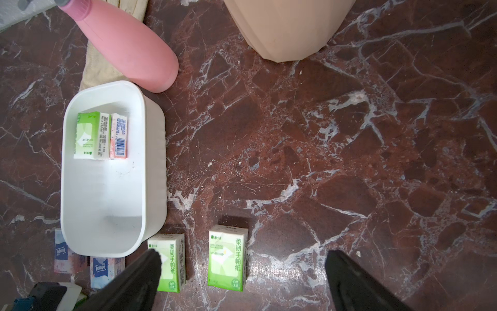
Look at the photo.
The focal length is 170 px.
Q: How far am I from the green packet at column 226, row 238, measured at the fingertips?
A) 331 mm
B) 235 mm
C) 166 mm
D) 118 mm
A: C
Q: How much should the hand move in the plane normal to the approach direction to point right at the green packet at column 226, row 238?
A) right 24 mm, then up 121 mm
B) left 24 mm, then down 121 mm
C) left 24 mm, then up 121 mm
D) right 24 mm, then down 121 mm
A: B
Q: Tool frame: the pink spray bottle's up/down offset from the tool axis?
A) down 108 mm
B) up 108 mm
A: B
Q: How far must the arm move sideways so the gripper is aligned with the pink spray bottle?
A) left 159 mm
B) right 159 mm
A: A
